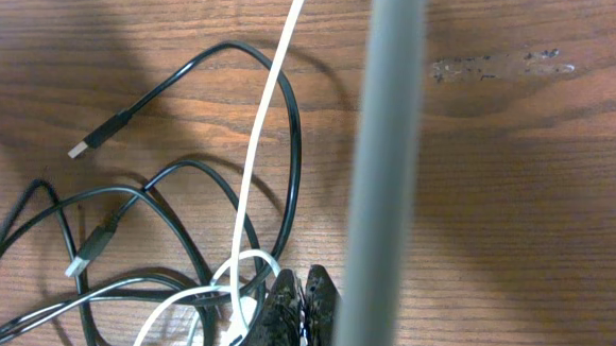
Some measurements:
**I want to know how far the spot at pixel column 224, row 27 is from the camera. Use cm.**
roughly 23.5 cm

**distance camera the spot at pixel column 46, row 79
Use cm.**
roughly 23.9 cm

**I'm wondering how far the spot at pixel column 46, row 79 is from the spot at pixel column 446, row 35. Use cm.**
roughly 27.7 cm

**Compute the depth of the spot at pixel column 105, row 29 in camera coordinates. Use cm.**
roughly 24.3 cm

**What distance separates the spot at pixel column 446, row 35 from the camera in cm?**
roughly 22.2 cm

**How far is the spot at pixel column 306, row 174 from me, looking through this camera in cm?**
roughly 21.2 cm

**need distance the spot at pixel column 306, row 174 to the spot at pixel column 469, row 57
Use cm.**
roughly 12.5 cm

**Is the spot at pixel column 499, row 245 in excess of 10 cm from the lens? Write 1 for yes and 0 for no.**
1

